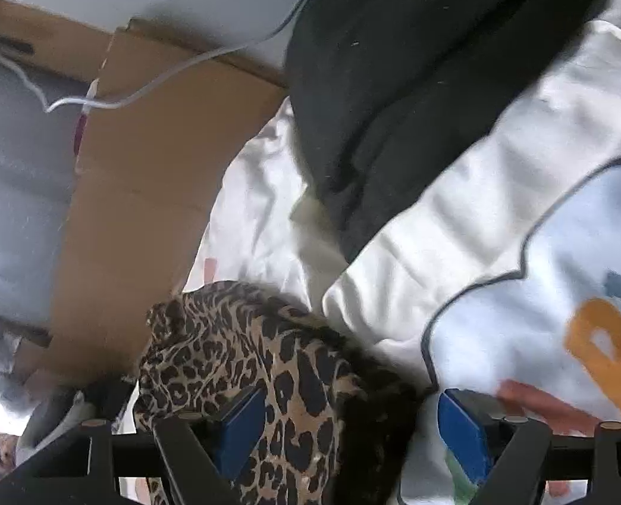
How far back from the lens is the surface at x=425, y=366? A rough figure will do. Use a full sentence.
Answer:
The z-distance from the camera to the surface at x=425, y=366 is 7 inches.
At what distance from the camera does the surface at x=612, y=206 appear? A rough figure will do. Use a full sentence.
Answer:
From the look of it, the surface at x=612, y=206 is 5 inches from the camera.
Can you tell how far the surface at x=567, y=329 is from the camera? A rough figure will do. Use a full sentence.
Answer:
The range from the camera to the surface at x=567, y=329 is 5 inches.
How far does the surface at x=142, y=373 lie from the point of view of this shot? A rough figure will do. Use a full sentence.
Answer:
From the look of it, the surface at x=142, y=373 is 18 inches from the camera.
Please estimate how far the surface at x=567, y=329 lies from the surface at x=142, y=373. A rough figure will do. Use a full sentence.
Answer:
Taking depth into account, the surface at x=567, y=329 and the surface at x=142, y=373 are 18 inches apart.
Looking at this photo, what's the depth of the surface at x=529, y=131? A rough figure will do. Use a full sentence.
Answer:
From the look of it, the surface at x=529, y=131 is 6 inches from the camera.
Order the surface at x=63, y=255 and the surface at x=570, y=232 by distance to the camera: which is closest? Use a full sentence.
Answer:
The nearer to the camera, of the surface at x=63, y=255 and the surface at x=570, y=232, is the surface at x=570, y=232.
